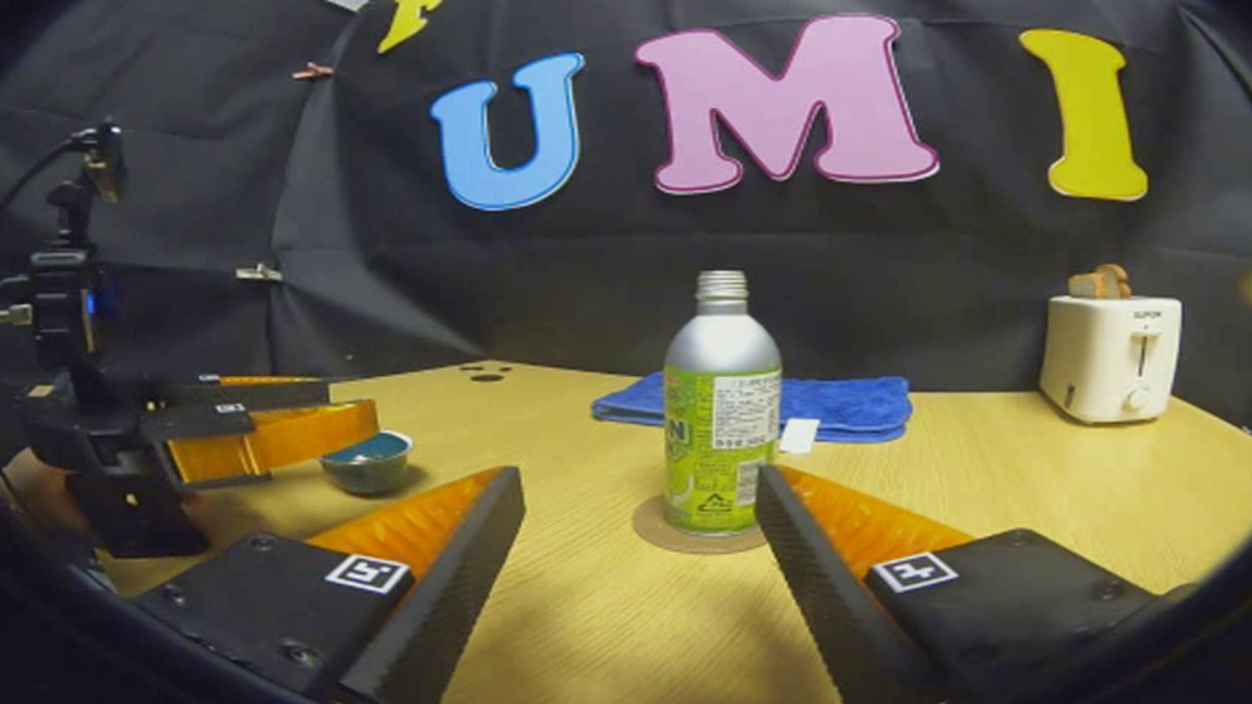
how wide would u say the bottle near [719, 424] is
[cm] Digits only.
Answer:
6.3
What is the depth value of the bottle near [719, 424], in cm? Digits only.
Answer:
22.6
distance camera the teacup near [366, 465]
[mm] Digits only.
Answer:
270
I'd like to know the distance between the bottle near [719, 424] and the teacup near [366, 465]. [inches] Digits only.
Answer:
9.9
